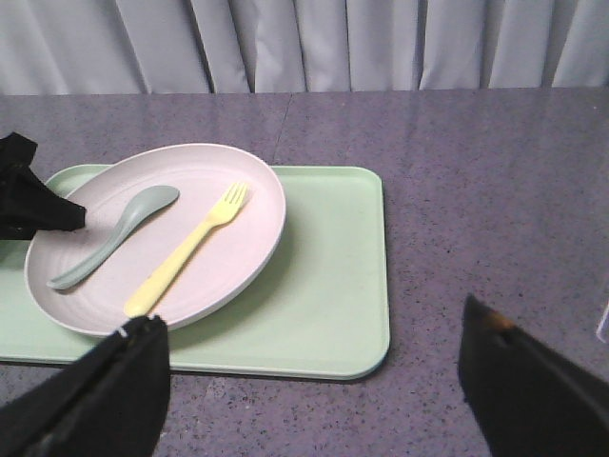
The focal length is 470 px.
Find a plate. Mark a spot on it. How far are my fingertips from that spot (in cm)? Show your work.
Where the fingertips would meet: pixel (313, 346), depth ~ 11.7 cm
Plate: pixel (238, 249), depth ~ 43.7 cm
Ahead = object depth - fingertip depth = 43.7 - 11.7 = 32.0 cm
Right of the fingertips ~ -6.2 cm
Down from the fingertips ~ -0.2 cm
Distance = sqrt(ahead**2 + right**2 + down**2) = sqrt(32.0**2 + (-6.2)**2 + (-0.2)**2) = 32.6 cm
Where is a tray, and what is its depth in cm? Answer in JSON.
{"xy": [311, 318], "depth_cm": 37.2}
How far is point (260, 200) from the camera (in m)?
0.474
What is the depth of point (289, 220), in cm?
47.2
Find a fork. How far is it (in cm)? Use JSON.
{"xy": [225, 209], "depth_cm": 48.4}
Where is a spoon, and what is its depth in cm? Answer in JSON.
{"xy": [155, 197], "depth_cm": 49.7}
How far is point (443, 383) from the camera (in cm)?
32.4
